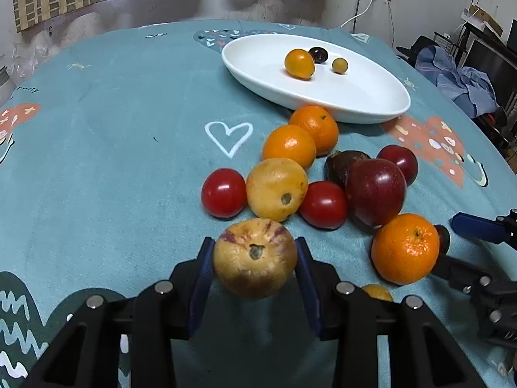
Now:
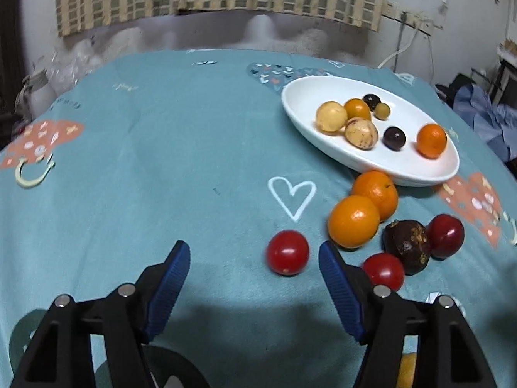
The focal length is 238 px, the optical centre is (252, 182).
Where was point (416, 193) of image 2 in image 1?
[363, 130]
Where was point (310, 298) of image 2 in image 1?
hidden
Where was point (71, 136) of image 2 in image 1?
[29, 115]
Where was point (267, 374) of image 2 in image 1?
[205, 312]
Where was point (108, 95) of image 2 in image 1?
[62, 76]
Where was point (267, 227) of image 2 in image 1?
[202, 165]
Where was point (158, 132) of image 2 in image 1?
[106, 99]
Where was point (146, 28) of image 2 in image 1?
[101, 12]
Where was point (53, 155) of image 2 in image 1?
[13, 133]
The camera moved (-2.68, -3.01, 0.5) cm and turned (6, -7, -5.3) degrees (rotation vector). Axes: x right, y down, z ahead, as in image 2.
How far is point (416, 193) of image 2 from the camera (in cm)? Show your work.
Same point in image 1: (363, 130)
Lens distortion: too large to triangulate
Depth ≈ 21.5 cm
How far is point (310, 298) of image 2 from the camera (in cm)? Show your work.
Same point in image 1: hidden, so can't triangulate
Depth ≈ 13.8 cm
